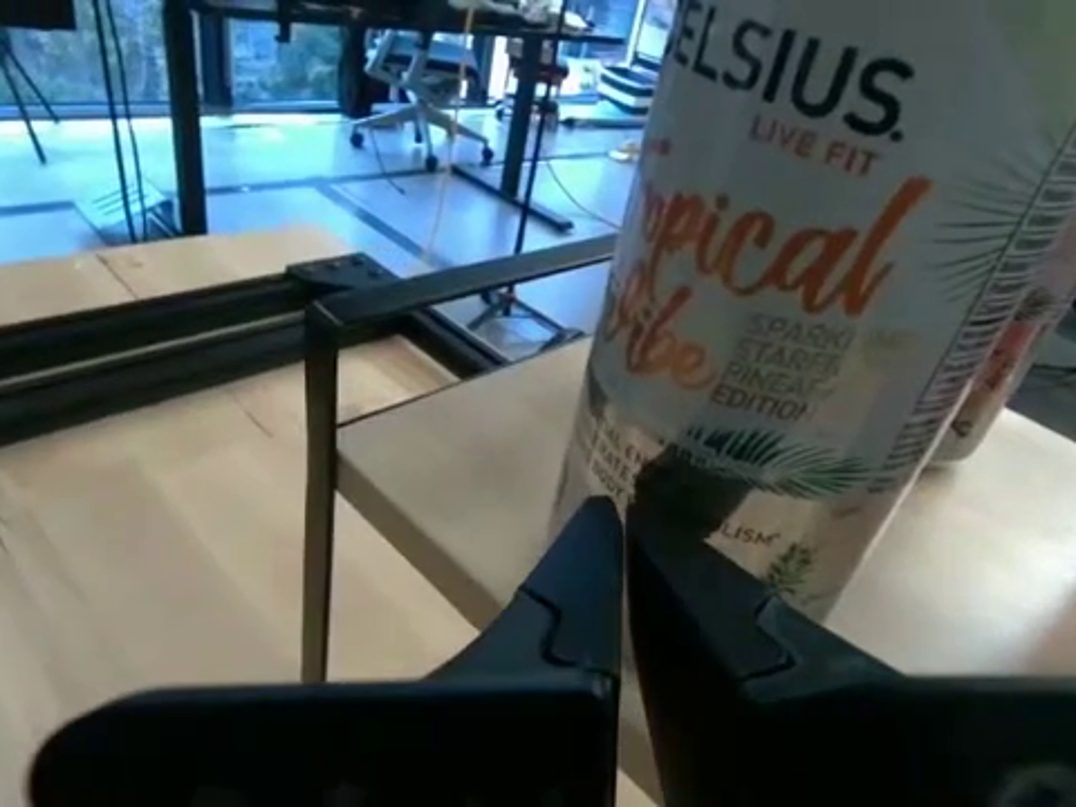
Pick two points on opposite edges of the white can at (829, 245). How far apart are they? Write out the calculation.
True size ≈ 5.4 cm
Endpoints: (640, 177), (1012, 311)
Size in pixels = √((1012 − 640)² + (311 − 177)²) = 395 px
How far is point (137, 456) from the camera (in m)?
0.349
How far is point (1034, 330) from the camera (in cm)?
17.6
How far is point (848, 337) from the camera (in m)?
0.096
